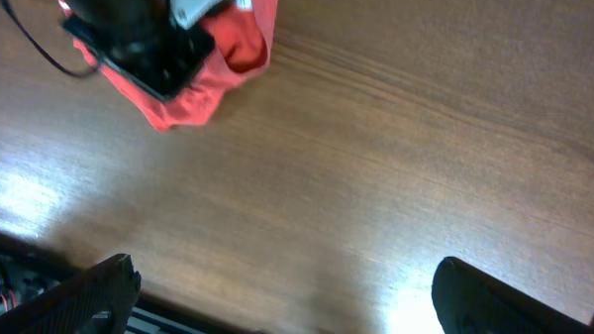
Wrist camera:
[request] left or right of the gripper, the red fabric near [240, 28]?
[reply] Left.
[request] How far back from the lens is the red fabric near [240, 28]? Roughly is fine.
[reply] 304 millimeters.
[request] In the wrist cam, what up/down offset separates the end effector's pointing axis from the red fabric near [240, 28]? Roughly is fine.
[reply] 54 millimeters up.
